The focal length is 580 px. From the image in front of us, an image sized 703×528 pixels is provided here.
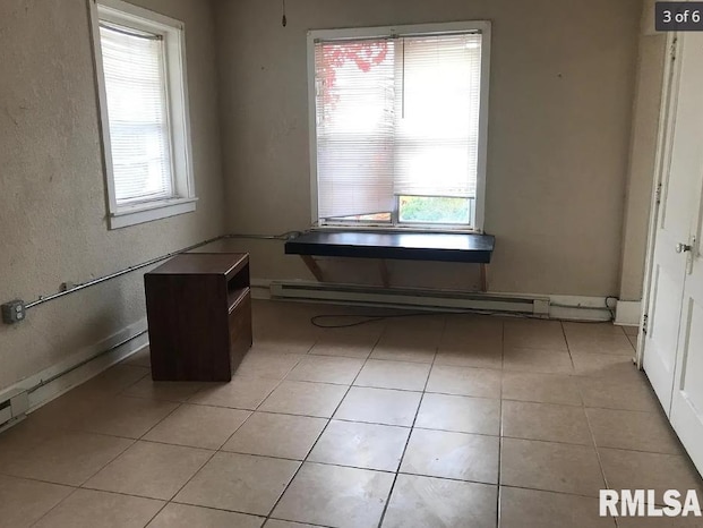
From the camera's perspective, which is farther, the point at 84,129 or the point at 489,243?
the point at 489,243

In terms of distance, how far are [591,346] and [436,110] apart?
6.55ft

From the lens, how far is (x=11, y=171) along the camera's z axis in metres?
2.82

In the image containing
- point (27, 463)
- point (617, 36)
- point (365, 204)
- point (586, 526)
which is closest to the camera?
point (586, 526)

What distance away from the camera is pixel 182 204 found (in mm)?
4272

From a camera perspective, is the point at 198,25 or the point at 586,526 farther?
the point at 198,25

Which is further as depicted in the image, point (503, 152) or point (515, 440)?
point (503, 152)

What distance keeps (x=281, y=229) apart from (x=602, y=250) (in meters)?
2.50

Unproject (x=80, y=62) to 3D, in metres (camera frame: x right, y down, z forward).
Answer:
(-1.50, -1.11, 3.22)

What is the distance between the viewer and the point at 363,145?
14.9 ft

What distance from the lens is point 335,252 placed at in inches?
166

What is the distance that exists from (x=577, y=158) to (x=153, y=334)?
122 inches

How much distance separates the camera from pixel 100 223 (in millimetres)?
3440

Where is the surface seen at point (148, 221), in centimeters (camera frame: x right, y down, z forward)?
(-135, -28, 390)

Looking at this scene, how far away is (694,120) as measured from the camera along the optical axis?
8.75 feet

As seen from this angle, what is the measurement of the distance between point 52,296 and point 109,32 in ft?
5.46

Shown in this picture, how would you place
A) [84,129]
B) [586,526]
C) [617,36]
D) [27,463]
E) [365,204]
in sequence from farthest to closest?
[365,204] → [617,36] → [84,129] → [27,463] → [586,526]

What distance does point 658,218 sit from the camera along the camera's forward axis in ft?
10.6

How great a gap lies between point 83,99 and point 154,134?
841 millimetres

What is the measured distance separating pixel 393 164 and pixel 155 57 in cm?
187

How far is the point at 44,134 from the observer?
118 inches

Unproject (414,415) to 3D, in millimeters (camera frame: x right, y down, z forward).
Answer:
(318, 758, 2924)

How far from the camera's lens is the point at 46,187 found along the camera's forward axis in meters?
3.04
